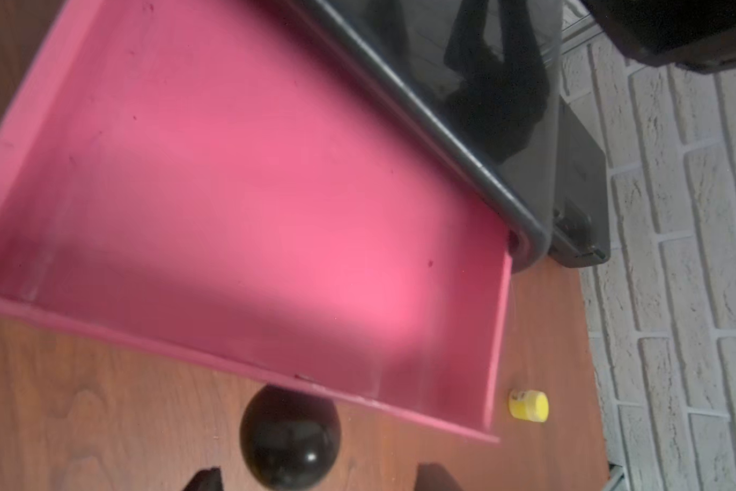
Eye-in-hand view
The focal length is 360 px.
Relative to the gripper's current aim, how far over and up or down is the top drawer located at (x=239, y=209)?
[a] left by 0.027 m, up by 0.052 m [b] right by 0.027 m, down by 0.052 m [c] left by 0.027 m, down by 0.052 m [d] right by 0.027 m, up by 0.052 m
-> a
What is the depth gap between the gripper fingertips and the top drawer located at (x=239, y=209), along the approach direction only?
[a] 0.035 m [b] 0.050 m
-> b
